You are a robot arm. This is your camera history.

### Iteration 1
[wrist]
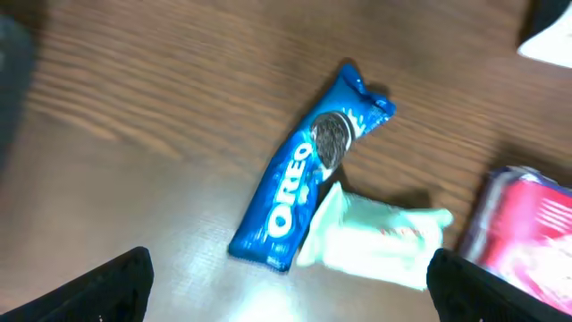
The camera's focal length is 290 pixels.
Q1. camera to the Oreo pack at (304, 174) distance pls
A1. ~0.248m.

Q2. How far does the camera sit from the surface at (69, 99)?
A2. ~0.268m.


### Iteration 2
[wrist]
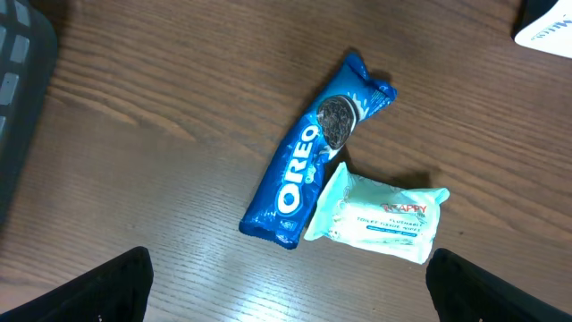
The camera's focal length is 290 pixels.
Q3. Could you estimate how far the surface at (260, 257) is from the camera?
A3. ~0.301m.

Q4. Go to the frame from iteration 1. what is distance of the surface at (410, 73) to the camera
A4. ~0.271m.

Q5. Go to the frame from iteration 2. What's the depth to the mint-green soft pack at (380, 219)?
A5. ~0.263m.

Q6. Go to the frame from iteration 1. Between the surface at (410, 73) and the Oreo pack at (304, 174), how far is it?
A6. ~0.140m.

